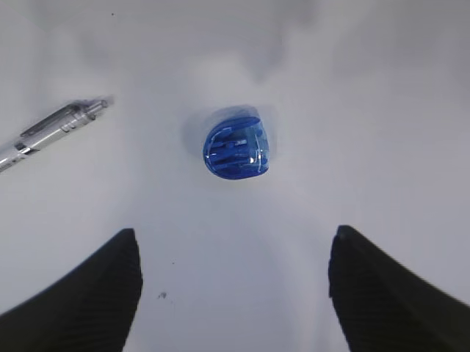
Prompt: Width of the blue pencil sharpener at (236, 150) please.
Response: I'd estimate 4.0 cm.

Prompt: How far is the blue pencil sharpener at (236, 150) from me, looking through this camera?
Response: That's 22.2 cm.

